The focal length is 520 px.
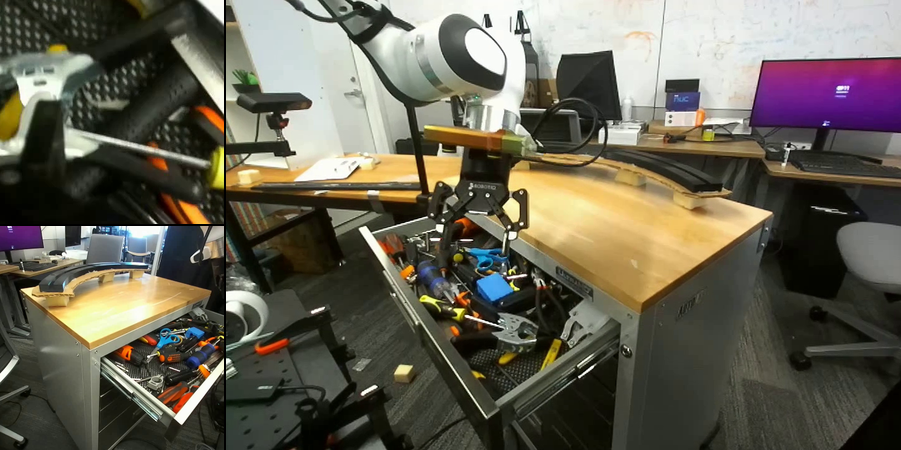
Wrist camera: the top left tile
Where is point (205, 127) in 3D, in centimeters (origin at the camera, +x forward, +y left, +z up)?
(35.6, -6.4, -1.1)

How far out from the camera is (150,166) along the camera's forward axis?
343 millimetres

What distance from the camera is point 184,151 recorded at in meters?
0.37

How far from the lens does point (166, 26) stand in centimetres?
32.2

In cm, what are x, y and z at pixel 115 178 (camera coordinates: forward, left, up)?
(35.1, -0.2, -4.5)

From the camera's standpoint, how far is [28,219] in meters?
0.09

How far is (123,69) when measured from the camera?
365mm

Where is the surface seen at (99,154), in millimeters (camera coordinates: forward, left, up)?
(344, 8, -28)

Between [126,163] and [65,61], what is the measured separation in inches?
3.06

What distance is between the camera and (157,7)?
34.8cm

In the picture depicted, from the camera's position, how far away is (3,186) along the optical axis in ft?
0.34

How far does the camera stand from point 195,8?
0.33 meters

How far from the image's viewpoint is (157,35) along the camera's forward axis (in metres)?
0.33
